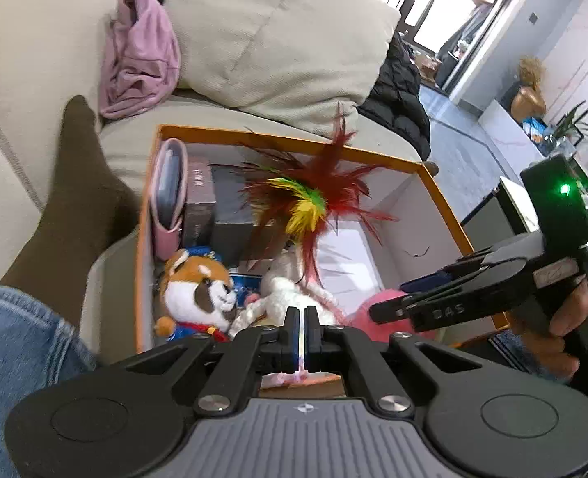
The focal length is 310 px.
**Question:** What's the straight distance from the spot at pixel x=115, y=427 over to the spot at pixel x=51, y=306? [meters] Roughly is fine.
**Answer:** They're about 0.20 meters apart.

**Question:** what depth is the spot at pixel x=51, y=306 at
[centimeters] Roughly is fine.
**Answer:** Roughly 17 centimeters from the viewpoint.

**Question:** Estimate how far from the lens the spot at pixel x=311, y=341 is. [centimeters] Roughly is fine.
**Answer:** Depth: 10 centimeters.

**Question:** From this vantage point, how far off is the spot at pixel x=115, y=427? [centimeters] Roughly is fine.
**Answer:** About 4 centimeters.

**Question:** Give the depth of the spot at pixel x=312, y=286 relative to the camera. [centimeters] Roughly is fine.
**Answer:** That's 22 centimeters.

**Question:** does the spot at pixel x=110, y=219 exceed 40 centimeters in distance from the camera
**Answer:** No

